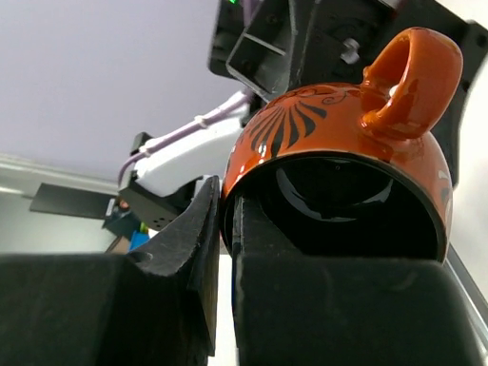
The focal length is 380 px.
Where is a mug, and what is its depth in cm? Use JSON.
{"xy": [380, 204], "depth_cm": 14.5}
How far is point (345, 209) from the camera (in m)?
0.15
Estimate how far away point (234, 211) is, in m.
0.11
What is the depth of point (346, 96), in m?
0.12
